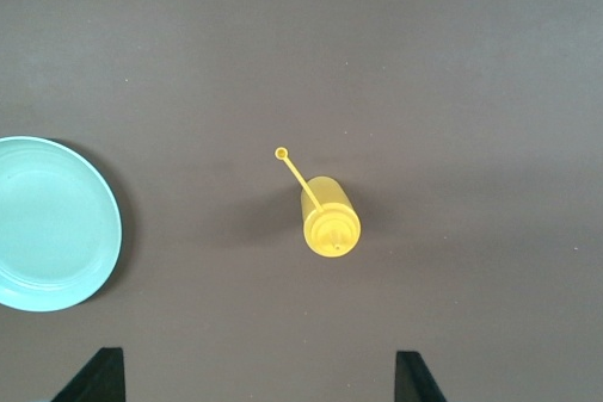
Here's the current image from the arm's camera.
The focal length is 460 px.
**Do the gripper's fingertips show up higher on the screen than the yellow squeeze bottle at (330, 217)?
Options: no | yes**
no

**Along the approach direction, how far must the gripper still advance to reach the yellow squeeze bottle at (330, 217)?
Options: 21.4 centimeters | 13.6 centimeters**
21.4 centimeters

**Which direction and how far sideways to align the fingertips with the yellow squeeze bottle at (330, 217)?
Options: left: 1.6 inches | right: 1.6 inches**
right: 1.6 inches

